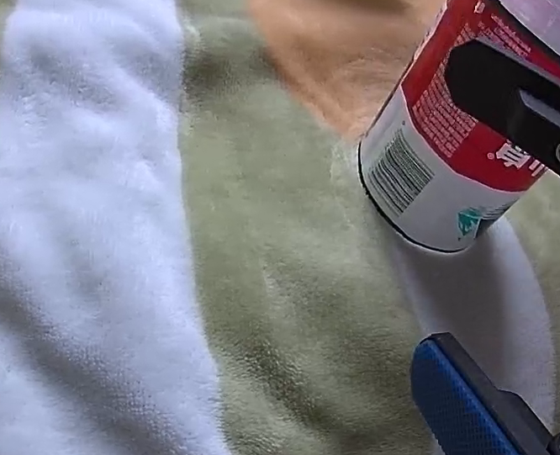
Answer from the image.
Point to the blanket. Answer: column 71, row 177
